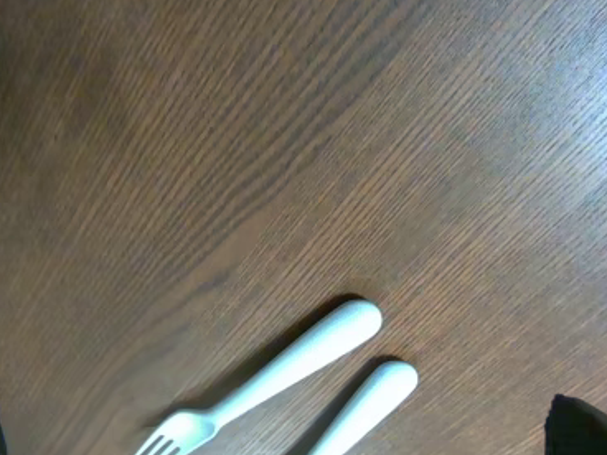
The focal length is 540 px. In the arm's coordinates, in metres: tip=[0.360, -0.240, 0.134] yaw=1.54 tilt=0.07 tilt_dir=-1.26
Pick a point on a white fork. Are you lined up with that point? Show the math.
White fork: pixel (266, 384)
Where the gripper would land: (284, 170)
Offset right in the picture ≈ -0.006 m
Offset up in the picture ≈ -0.108 m
Picture right, in the arm's axes = (cos(yaw), sin(yaw)) = (cos(1.54), sin(1.54)) = (0.031, 1.000)
Picture up, in the arm's axes = (-sin(yaw), cos(yaw)) = (-1.000, 0.031)
Move = offset right × picture right + offset up × picture up = -0.006 × (0.031, 1.000) + (-0.108) × (-1.000, 0.031) = (0.108, -0.009) m
Goal = tip + move = (0.360, -0.240) + (0.108, -0.009) = (0.468, -0.249) m
Distance to move = √(0.108² + (-0.009)²) = 0.108 m
Lined up (within 0.02 m)? 0.108 ≥ 0.02, so no
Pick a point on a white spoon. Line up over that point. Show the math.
White spoon: pixel (340, 444)
Where the gripper would land: (284, 170)
Offset right in the picture ≈ 0.034 m
Offset up in the picture ≈ -0.148 m
Picture right, in the arm's axes = (cos(yaw), sin(yaw)) = (cos(1.54), sin(1.54)) = (0.031, 1.000)
Picture up, in the arm's axes = (-sin(yaw), cos(yaw)) = (-1.000, 0.031)
Move = offset right × picture right + offset up × picture up = 0.034 × (0.031, 1.000) + (-0.148) × (-1.000, 0.031) = (0.149, 0.029) m
Goal = tip + move = (0.360, -0.240) + (0.149, 0.029) = (0.509, -0.211) m
Distance to move = √(0.149² + 0.029²) = 0.152 m
Lined up before the move (within 0.02 m)? 0.152 ≥ 0.02, so no
